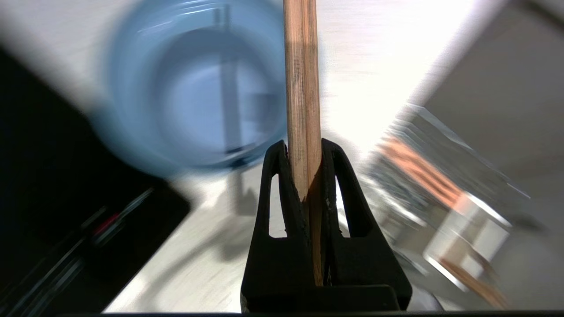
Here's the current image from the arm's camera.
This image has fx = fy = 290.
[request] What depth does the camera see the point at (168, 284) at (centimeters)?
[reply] 25.5 centimeters
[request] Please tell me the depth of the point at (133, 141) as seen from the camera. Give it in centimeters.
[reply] 27.0 centimeters
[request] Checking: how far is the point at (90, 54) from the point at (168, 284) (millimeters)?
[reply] 233 millimeters
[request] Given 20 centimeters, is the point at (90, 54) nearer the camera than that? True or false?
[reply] False
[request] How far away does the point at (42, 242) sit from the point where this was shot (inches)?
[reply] 10.2 inches
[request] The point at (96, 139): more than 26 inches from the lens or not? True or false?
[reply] False
